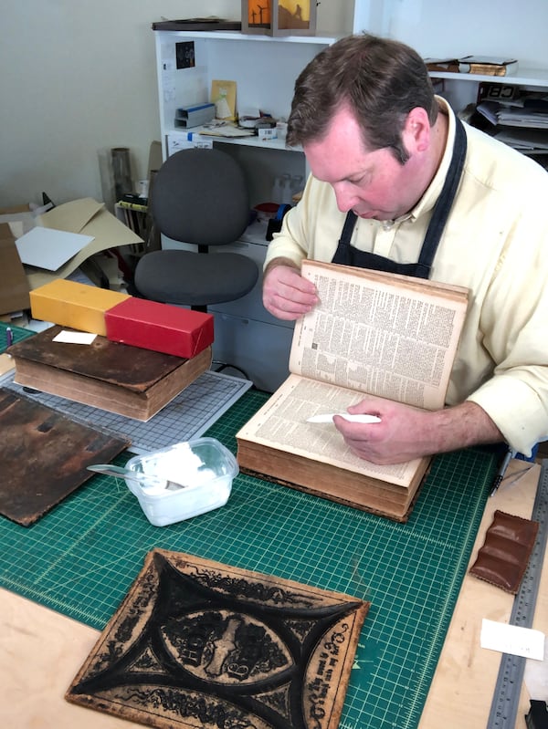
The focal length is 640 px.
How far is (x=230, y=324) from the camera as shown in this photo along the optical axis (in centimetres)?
303

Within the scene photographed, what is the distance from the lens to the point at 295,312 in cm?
123

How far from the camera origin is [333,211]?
140 cm

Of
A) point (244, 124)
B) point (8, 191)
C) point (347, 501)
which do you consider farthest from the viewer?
point (8, 191)

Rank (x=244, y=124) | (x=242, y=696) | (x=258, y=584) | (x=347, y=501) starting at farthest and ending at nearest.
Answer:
(x=244, y=124), (x=347, y=501), (x=258, y=584), (x=242, y=696)

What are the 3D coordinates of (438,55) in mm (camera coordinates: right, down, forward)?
(649, -1219, 2500)

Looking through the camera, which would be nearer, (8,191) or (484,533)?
(484,533)

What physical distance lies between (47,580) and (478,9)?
8.03ft

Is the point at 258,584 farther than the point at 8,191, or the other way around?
the point at 8,191

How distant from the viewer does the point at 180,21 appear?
8.75ft

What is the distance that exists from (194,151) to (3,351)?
56.4 inches

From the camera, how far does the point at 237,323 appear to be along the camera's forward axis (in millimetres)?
3004

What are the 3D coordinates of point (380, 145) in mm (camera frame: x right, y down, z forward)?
(174, -358, 1037)

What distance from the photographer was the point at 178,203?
2.66m

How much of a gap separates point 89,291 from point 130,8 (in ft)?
7.52

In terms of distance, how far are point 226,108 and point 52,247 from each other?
1.11 meters

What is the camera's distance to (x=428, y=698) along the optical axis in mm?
813

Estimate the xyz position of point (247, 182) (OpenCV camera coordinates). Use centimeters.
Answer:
(-12, -83, 289)

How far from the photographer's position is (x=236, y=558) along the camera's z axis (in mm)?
997

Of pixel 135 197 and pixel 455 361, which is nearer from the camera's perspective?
pixel 455 361

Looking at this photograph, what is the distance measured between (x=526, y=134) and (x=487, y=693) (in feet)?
6.55

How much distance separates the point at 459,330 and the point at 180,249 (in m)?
2.05

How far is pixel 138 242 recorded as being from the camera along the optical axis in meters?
2.74
